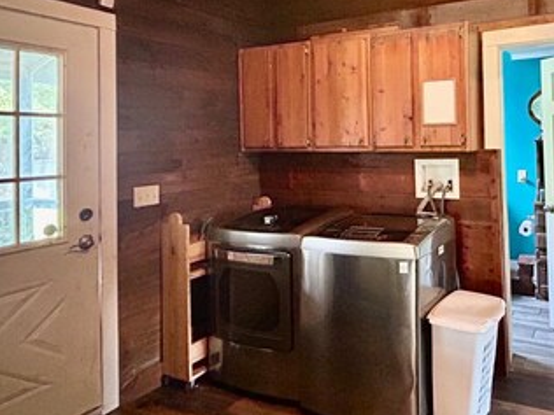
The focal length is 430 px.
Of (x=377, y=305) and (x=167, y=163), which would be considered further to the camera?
(x=167, y=163)

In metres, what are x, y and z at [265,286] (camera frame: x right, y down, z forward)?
(-0.02, 0.41, 2.56)

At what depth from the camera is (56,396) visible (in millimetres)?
2556

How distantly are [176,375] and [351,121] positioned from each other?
1811mm

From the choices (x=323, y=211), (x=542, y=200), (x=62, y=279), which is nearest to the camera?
(x=62, y=279)

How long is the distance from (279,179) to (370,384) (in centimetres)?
165

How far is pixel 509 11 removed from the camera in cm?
216

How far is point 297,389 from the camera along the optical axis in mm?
2553

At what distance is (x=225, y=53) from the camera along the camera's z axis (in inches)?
121

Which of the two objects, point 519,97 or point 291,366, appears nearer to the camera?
point 291,366

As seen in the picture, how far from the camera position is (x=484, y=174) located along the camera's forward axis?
240 centimetres

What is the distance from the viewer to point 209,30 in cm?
295

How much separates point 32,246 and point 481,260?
2.32 meters

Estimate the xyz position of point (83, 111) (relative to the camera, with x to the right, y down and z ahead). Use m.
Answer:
(-0.92, -0.52, 2.44)

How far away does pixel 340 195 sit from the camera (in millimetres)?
3069

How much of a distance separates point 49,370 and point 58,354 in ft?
0.22

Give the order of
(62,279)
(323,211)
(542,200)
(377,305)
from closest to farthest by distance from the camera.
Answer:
1. (377,305)
2. (62,279)
3. (323,211)
4. (542,200)

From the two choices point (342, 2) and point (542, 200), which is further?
point (542, 200)

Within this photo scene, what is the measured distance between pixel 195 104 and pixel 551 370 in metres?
2.82

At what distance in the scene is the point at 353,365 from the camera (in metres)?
2.24

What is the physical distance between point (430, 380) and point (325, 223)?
972mm

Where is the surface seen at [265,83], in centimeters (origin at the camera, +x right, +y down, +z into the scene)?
(-6, -90, 305)

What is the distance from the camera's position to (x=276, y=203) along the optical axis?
3404mm
